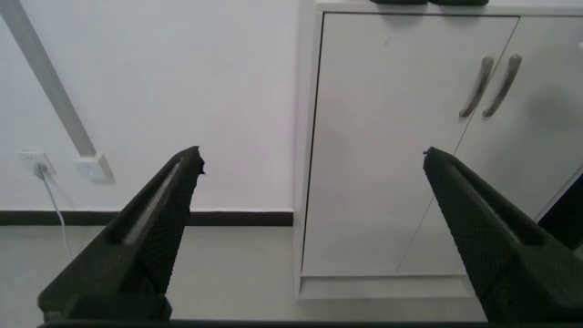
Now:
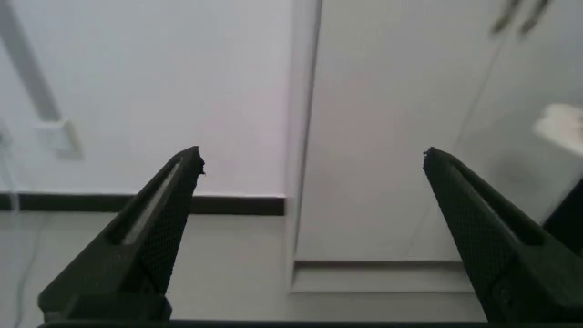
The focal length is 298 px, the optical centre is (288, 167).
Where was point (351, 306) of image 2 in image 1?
[349, 309]
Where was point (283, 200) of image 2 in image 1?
[291, 214]
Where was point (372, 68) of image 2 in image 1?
[361, 145]
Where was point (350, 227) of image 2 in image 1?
[347, 251]
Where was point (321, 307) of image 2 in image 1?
[323, 310]
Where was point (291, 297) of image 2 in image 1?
[299, 303]
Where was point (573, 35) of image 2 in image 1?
[527, 116]
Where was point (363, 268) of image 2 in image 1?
[360, 275]
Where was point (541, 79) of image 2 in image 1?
[503, 146]
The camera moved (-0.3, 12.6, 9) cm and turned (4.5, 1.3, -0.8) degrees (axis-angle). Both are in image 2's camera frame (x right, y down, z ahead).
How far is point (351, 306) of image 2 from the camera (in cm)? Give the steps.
Same point in image 1: (349, 309)
Lens distortion: small
Without the rotation = (349, 309) rotated by (-4.5, -1.3, 0.8) degrees = (342, 339)
Parallax in y = 339 - 306 = 33 px
Pixels from centre = 339 - 167 = 172 px
Depth = (focal length * move down - pixels from centre * move ahead) / parallax = (298 * 12.6 - 172 * 9) / 33 = (3754.8 - 1548) / 33 = 2206.8 / 33 = 66.9 cm
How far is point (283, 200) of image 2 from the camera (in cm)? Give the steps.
Same point in image 1: (291, 214)
Lens distortion: small
Without the rotation = (291, 214) rotated by (-4.5, -1.3, 0.8) degrees = (283, 238)
Parallax in y = 238 - 200 = 38 px
Pixels from centre = 238 - 167 = 71 px
Depth = (focal length * move down - pixels from centre * move ahead) / parallax = (298 * 12.6 - 71 * 9) / 38 = (3754.8 - 639) / 38 = 3115.8 / 38 = 82.0 cm
